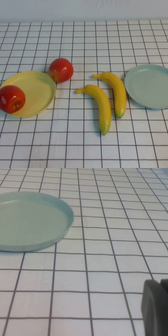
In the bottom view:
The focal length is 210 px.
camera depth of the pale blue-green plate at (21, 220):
16.7 in
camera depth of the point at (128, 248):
15.1 in
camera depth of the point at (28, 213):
17.6 in
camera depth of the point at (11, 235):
15.1 in
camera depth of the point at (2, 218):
16.6 in
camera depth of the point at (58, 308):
10.7 in
